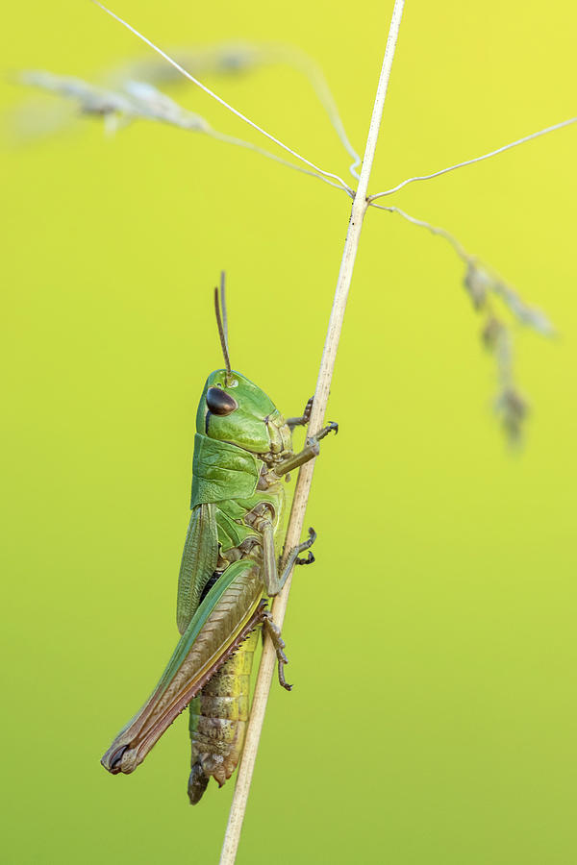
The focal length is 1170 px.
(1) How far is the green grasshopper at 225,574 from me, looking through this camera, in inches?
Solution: 2.0in
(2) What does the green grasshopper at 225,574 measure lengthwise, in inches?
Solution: 0.9in
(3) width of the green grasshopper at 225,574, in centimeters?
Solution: 0.4cm
